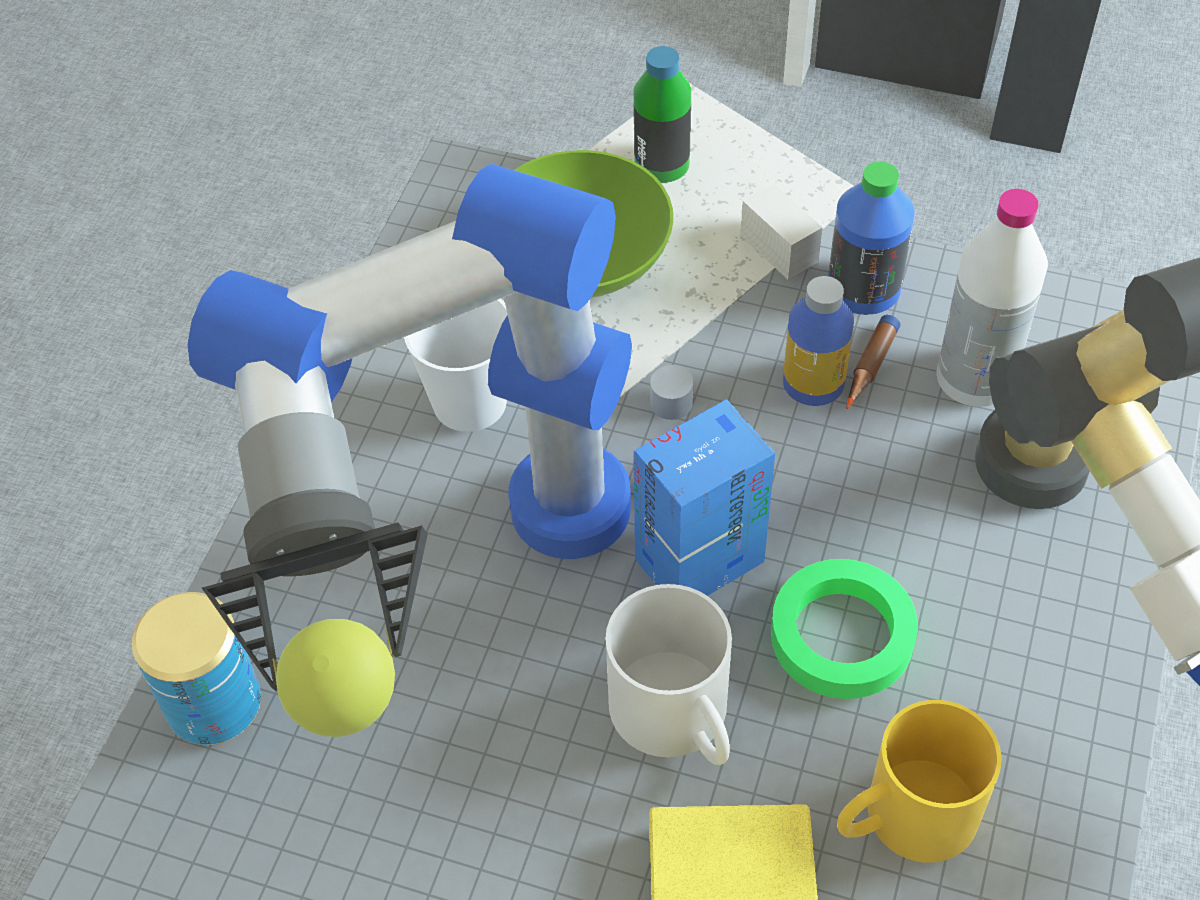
how far away is the box at column 703, row 501 from the camera in this shot
Answer in cm. Just the number.
Answer:
123
Under 200 centimeters from the camera, pixel column 205, row 656? (yes/no)
Answer:
Yes.
I'm wondering how far the cylinder at column 671, row 392 is from the box at column 703, row 501. Answer in cm. Just the number.
Answer:
22
Checking: how far is the cylinder at column 671, row 392 from my camera right now? Answer in cm. Just the number.
Answer:
143
Estimate the distance from the camera to pixel column 357, row 522. Answer in cm. Just the number.
Answer:
104
Say how far the block at column 781, row 231 is from pixel column 357, row 522. Answer in cm. Just the number.
Answer:
62
The block at column 781, row 231 — depth? Answer in cm. Just the number.
Answer:
151
